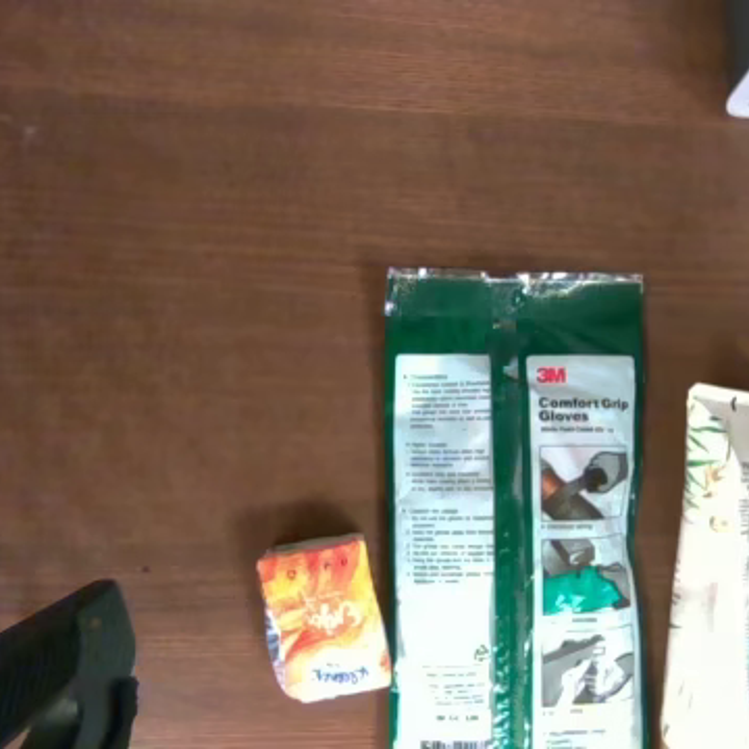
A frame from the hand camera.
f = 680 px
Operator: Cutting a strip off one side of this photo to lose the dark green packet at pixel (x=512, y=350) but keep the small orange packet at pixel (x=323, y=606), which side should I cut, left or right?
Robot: right
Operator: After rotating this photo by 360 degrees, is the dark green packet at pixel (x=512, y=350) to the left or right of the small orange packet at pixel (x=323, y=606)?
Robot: right
